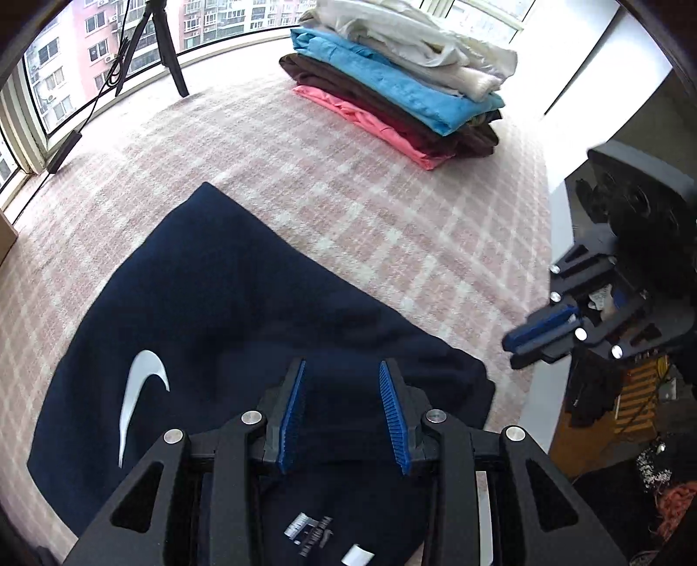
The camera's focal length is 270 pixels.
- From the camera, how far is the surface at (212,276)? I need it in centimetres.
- Estimated at 15.2 centimetres.
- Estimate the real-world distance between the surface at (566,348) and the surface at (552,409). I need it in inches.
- Roughly 5.5 inches in a straight line.
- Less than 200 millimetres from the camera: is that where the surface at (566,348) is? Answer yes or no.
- Yes
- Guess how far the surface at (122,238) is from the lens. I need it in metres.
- Around 0.165 metres.
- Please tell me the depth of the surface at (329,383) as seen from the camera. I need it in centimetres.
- About 14.9 centimetres.
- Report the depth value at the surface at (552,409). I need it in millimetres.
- Around 197 millimetres.
